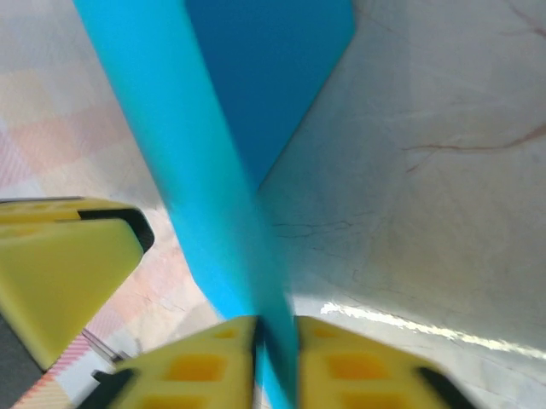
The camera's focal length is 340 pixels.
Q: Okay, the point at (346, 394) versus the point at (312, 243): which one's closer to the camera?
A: the point at (346, 394)
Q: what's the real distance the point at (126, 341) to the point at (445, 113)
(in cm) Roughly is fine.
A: ~42 cm
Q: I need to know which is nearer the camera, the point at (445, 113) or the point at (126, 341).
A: the point at (445, 113)
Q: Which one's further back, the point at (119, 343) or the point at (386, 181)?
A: the point at (119, 343)
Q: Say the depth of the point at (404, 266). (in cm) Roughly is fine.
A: ~8 cm
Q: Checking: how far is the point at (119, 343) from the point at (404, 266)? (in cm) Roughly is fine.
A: ~44 cm
